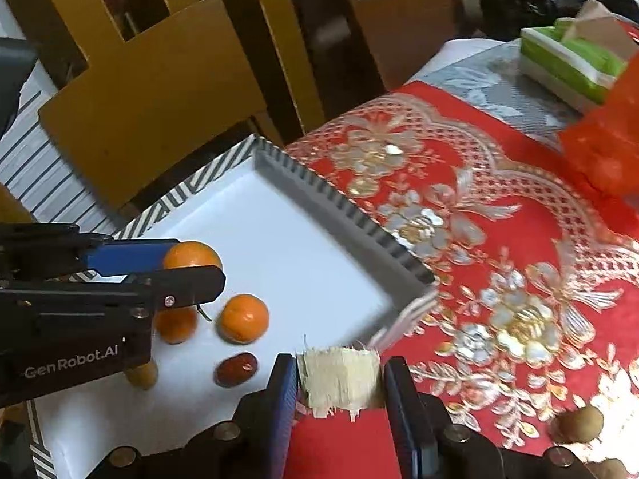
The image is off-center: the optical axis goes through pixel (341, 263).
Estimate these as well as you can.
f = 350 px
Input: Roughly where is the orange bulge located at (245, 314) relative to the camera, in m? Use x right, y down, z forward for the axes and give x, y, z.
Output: [-0.057, 0.025, 0.215]
